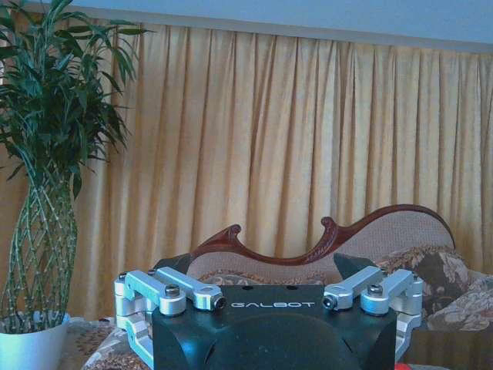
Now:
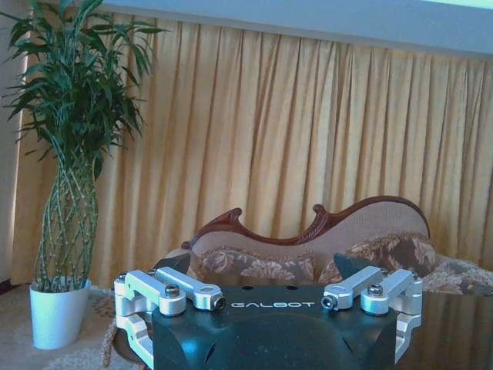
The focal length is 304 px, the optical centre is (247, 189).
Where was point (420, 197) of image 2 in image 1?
[437, 205]
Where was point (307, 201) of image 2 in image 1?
[314, 215]
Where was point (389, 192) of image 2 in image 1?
[403, 200]
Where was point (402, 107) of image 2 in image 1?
[411, 108]
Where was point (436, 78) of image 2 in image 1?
[446, 75]
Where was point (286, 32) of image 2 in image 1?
[283, 32]
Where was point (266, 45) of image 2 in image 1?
[261, 46]
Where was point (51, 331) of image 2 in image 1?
out of view
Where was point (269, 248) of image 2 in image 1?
[273, 270]
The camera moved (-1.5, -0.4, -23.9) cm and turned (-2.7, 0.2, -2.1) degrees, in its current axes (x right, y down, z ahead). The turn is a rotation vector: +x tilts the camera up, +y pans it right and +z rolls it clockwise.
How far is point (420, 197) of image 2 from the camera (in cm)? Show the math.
Match in image 1: (437, 205)
Lens distortion: small
Without the rotation = (437, 205) rotated by (2.7, -0.2, 2.1) degrees = (435, 198)
Disparity in x = 435 − 420 = 15 px
Pixels from centre = 435 − 247 = 188 px
Depth = (focal length × move right − pixels from centre × move ahead) / disparity = (304 × (-1.5) − 188 × (-23.9)) / 15 = (-456 − (-4493.2)) / 15 = 4037.2 / 15 = 269.1 cm
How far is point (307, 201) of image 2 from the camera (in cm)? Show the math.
Match in image 1: (314, 215)
Lens distortion: small
Without the rotation = (314, 215) rotated by (2.7, -0.2, 2.1) degrees = (312, 203)
Disparity in x = 312 − 307 = 5 px, too small to triangulate
Depth by eye ≈ 261.6 cm
